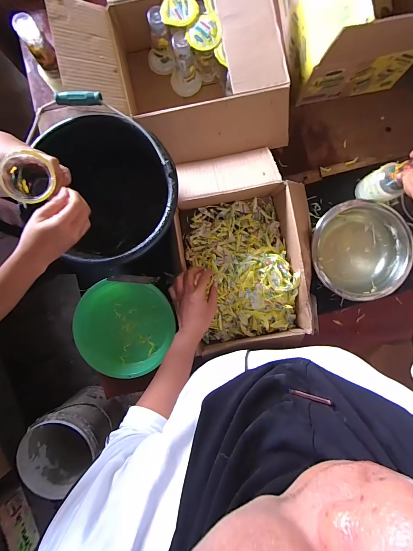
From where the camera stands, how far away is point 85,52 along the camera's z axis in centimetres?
55.1

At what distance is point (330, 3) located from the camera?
0.541m

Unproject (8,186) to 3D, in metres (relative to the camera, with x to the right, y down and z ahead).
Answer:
(-0.293, -0.131, 0.416)

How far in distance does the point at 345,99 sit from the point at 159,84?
0.471m

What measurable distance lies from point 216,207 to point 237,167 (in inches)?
4.47

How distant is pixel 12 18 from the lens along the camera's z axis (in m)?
0.545

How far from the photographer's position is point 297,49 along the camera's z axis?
2.140 ft

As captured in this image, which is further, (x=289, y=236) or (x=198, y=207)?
(x=198, y=207)

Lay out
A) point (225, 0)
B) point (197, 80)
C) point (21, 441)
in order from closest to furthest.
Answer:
point (225, 0) < point (197, 80) < point (21, 441)

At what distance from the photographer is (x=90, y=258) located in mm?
500

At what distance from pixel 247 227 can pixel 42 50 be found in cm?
58.6

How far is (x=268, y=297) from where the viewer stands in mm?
647

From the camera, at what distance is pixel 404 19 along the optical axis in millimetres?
510

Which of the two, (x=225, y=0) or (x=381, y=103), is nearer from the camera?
(x=225, y=0)

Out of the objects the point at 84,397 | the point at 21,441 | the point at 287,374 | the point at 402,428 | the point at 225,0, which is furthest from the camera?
the point at 84,397

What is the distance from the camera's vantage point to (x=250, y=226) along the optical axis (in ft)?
2.304

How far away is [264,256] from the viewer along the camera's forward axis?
659 mm

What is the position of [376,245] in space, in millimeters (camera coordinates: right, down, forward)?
(412, -71, 692)

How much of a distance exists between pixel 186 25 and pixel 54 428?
1.463 metres

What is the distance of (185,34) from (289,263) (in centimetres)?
53.5

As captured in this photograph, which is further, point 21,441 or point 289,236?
point 21,441

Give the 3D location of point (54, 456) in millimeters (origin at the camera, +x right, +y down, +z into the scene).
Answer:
(-655, 780, 1211)

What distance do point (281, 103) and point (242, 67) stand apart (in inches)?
4.28
